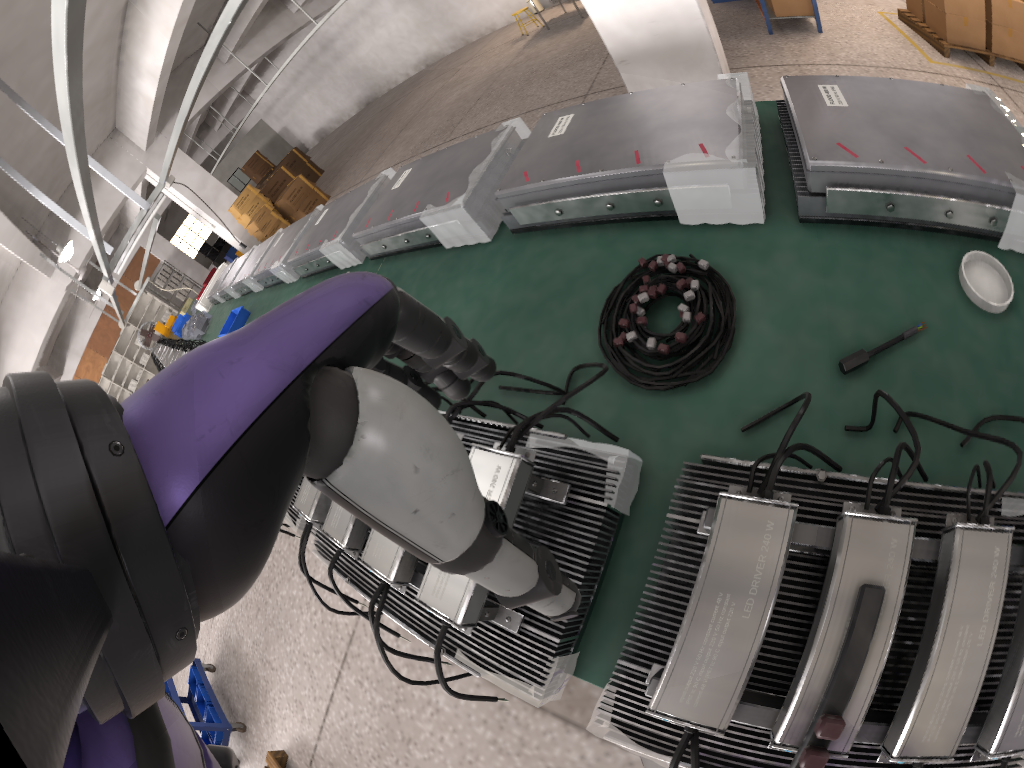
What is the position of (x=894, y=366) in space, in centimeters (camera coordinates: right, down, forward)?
(53.1, -2.4, 38.3)

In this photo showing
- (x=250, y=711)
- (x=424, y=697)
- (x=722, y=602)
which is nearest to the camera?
(x=722, y=602)

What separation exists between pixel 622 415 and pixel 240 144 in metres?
17.213

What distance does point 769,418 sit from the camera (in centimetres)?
46.9

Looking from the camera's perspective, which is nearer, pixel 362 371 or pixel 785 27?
pixel 362 371

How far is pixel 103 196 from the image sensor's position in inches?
143.71

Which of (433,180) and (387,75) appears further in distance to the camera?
(387,75)

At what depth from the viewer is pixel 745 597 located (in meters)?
0.264

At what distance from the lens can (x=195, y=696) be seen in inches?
66.95

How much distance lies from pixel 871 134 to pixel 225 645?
13.338 ft

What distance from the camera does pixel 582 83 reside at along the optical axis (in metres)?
2.912

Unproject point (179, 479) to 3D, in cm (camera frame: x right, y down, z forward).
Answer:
(-7.2, 2.1, 6.5)

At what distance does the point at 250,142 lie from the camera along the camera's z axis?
11217 millimetres

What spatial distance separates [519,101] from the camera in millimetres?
3369

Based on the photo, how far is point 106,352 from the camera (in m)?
8.095

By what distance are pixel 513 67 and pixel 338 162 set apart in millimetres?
4413

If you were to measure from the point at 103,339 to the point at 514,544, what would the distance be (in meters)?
15.013

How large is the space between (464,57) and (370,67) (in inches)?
173.37

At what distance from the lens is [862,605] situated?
19.6cm

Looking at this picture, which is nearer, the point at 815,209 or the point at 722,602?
the point at 722,602

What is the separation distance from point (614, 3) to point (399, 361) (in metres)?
2.149

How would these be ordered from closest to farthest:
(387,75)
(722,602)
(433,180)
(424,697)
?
(722,602), (433,180), (424,697), (387,75)

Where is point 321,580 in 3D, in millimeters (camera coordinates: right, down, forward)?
(-1024, 1057, 1834)
